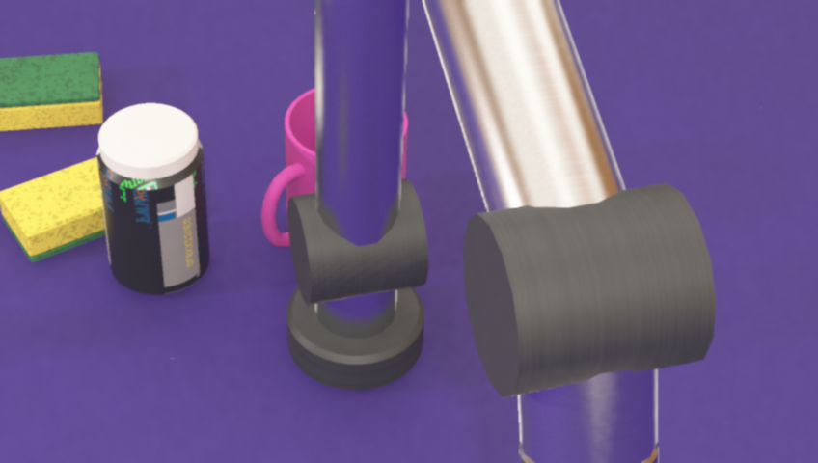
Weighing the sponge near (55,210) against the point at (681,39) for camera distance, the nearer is the sponge near (55,210).
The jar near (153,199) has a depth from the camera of 118 centimeters.
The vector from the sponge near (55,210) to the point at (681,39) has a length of 58 centimeters.
